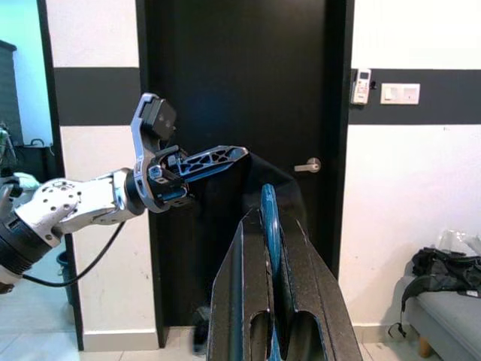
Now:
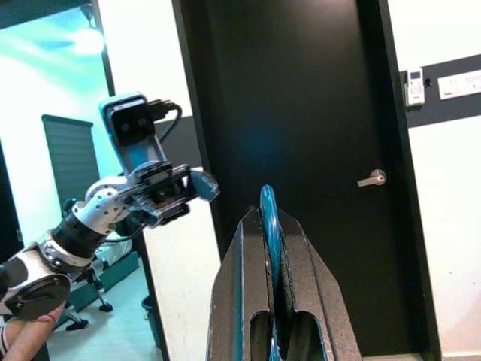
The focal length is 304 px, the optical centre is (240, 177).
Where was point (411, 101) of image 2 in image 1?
[355, 100]
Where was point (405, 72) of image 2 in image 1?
[356, 70]
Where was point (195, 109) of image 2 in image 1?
[142, 61]
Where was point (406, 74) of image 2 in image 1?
[356, 73]
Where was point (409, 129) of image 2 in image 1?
[349, 126]
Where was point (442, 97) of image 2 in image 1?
[382, 101]
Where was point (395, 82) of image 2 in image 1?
[346, 78]
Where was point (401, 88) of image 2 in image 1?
[350, 85]
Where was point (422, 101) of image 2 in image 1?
[365, 101]
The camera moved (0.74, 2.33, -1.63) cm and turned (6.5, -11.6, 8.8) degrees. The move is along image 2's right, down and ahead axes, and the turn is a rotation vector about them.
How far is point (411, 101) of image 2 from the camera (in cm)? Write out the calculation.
In image 1: (355, 100)
Lens distortion: small
Corrected for the turn = (355, 100) rotated by (-6.5, 11.6, -8.8) degrees = (416, 107)
Shift in y = 107 - 101 = 6 px, too small to triangulate
Depth by eye: about 103.4 cm
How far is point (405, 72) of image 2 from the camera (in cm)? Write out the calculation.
In image 1: (356, 70)
Lens distortion: small
Corrected for the turn = (356, 70) rotated by (-6.5, 11.6, -8.8) degrees = (410, 77)
Shift in x = 410 - 405 = 5 px, too small to triangulate
Depth by eye: about 104.0 cm
